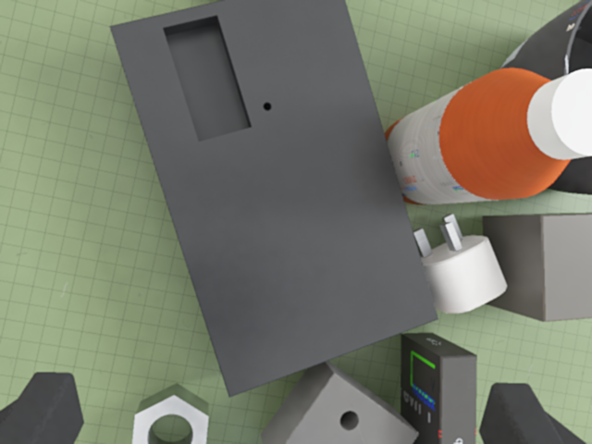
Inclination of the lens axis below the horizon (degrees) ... 80
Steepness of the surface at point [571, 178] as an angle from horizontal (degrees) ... 88
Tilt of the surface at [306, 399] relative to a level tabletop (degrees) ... 90
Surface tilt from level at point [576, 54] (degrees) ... 0
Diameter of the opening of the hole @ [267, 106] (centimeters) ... 0.4
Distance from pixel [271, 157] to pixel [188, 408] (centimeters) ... 14.2
